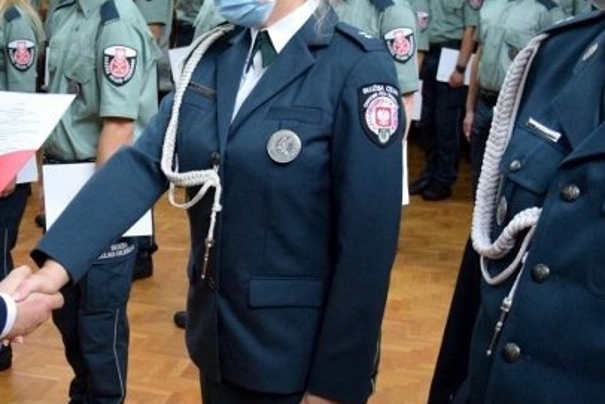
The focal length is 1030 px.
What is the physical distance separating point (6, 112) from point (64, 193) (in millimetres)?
443

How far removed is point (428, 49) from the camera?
8.49 m

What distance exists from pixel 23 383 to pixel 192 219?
2139 millimetres

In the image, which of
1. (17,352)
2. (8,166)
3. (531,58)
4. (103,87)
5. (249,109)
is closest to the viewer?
(531,58)

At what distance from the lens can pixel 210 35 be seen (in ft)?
7.07

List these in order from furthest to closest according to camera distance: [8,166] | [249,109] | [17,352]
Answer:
[17,352], [8,166], [249,109]

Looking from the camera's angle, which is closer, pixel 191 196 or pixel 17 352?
pixel 191 196

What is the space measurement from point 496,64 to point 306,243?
14.4 ft

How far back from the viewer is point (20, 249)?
18.8ft

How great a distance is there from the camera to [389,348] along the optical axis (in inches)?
178

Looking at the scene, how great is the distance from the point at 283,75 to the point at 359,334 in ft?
1.68

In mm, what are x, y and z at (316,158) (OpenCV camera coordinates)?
(26, -81, 1943)

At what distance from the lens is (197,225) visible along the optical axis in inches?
82.1

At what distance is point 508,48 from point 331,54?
4.25 m

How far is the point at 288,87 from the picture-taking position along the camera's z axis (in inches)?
77.5

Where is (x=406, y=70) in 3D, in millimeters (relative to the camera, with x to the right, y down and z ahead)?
(482, -615, 4873)

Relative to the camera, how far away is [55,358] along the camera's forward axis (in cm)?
421

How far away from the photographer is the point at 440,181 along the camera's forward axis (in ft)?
25.3

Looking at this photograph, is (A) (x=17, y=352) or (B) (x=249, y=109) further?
(A) (x=17, y=352)

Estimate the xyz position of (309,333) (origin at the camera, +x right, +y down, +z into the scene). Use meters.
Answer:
(0.01, 0.25, 2.01)

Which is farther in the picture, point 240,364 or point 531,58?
point 240,364

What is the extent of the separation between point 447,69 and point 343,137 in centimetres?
557

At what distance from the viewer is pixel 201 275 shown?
2069 millimetres
